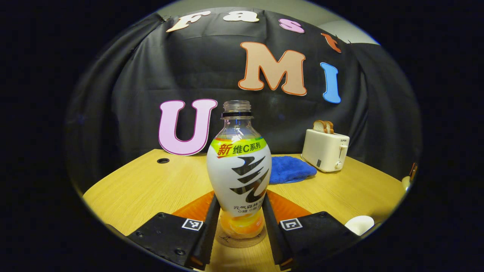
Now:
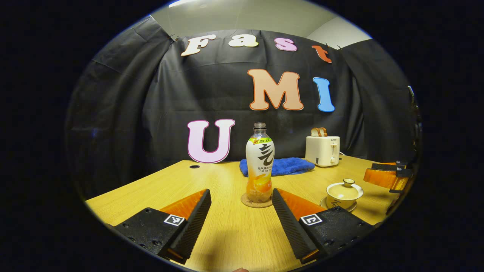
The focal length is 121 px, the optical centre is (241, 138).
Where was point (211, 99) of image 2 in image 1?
[190, 75]
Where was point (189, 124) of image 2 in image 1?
[161, 105]
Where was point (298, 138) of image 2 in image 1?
[295, 130]
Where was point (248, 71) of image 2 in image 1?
[242, 44]
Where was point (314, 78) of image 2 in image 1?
[321, 63]
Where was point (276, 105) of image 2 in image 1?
[273, 86]
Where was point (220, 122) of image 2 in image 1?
[199, 102]
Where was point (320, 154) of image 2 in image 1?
[324, 156]
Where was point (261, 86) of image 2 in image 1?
[256, 61]
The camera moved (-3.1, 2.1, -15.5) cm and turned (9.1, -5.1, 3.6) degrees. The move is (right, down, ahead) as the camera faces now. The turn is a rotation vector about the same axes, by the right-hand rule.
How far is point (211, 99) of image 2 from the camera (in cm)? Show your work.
In image 1: (190, 75)
Lens distortion: too large to triangulate
Depth ≈ 67.4 cm
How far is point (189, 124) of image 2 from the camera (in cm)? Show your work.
In image 1: (161, 105)
Lens distortion: too large to triangulate
Depth ≈ 67.3 cm
